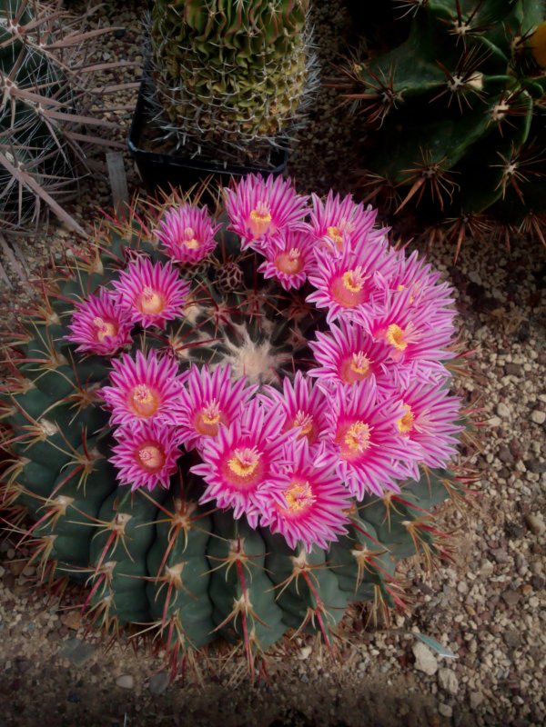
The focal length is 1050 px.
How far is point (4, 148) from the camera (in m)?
0.501
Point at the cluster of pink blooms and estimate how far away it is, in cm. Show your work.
Position in the image: (316, 407)
Edge pixels: (78, 350), (447, 377)
Size in pixels = √((447 − 78)² + (377 − 350)²) = 370 px
True size ≈ 13.3 cm
Depth = focal length × true size ÷ size in pixels = 1050 × 13.3 ÷ 370 = 37.7 cm
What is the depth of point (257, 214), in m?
0.408
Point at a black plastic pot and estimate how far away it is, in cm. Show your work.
Position in the image: (180, 164)
Edge pixels: (127, 144), (284, 172)
Size in pixels = √((284 − 127)² + (172 − 144)²) = 159 px
True size ≈ 8.5 cm
Depth = focal length × true size ÷ size in pixels = 1050 × 8.5 ÷ 159 = 56.1 cm
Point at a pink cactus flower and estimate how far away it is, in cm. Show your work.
Position in the image: (245, 463)
Edge pixels: (233, 515), (265, 407)
Size in pixels = √((265 − 233)² + (515 − 407)²) = 113 px
True size ≈ 3.8 cm
Depth = focal length × true size ÷ size in pixels = 1050 × 3.8 ÷ 113 = 35.3 cm
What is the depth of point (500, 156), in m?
0.503
